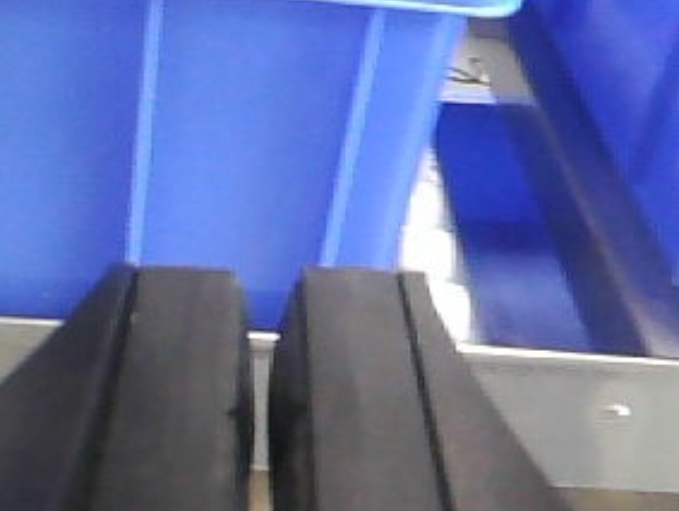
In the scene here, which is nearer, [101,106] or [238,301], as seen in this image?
[238,301]

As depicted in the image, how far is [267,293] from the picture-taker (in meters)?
0.418

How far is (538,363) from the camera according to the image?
42.9 cm

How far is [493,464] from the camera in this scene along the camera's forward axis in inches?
3.61

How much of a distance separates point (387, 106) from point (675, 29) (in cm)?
18.4

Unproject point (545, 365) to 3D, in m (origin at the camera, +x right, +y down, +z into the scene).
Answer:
(0.071, 0.037, 0.431)

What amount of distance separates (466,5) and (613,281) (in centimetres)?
16.4

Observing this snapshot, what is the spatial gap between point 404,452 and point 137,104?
0.288 metres

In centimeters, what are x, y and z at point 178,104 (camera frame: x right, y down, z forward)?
(-5.1, -4.7, 36.9)

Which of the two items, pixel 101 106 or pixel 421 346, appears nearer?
pixel 421 346

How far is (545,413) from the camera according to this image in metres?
0.442

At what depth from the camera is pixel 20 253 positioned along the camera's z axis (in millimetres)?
402

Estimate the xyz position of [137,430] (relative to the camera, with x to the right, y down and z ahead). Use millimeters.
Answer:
(-15, 13, 92)

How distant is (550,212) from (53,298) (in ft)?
0.757

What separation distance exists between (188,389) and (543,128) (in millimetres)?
506

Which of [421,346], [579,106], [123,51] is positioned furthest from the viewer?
[579,106]

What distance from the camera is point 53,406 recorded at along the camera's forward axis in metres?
0.090

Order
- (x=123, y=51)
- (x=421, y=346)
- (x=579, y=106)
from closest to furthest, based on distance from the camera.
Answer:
(x=421, y=346)
(x=123, y=51)
(x=579, y=106)

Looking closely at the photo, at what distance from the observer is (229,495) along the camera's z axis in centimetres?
8.8

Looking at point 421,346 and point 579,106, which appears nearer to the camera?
point 421,346

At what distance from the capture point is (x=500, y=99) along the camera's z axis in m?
0.609

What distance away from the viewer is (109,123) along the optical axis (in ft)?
1.212

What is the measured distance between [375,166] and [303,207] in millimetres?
29
